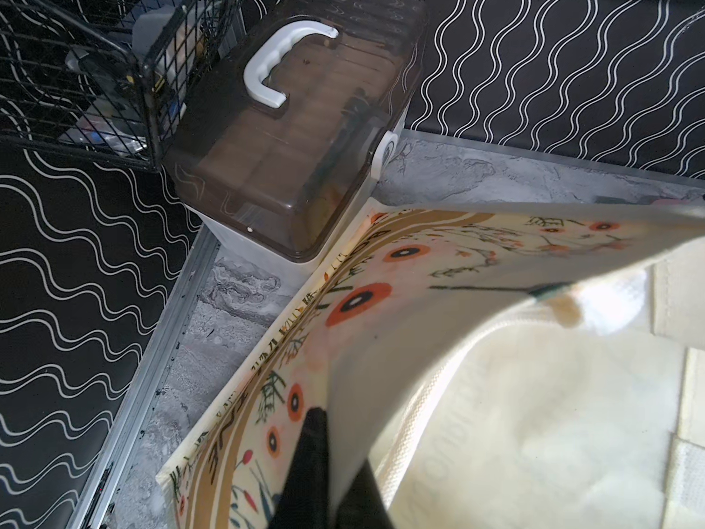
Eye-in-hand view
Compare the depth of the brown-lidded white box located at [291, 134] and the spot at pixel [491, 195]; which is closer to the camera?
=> brown-lidded white box located at [291, 134]
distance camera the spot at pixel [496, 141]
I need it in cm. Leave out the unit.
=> 58.4
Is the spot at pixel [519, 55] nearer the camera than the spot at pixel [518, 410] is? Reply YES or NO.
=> NO.
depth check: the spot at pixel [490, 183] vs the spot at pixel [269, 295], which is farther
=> spot at pixel [490, 183]
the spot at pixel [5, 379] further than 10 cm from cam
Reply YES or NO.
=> YES.
